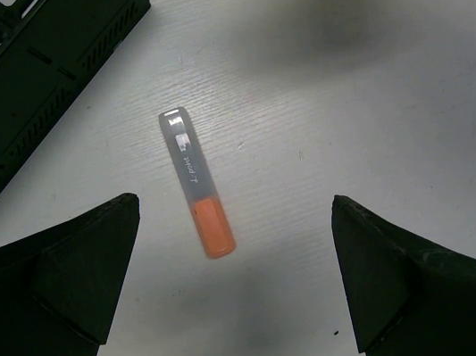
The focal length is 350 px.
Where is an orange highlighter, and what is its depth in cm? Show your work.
Pixel: (176, 125)
Edge pixels: (171, 110), (223, 255)
Apparent size = √((223 - 171)² + (255 - 110)²) = 154 px
True size ≈ 11.9 cm
Distance from the camera = focal length × true size / apparent size = 350 × 11.9 / 154 = 27.0 cm
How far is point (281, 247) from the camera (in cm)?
27.9
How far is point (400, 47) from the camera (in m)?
0.29
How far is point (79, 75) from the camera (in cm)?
25.9
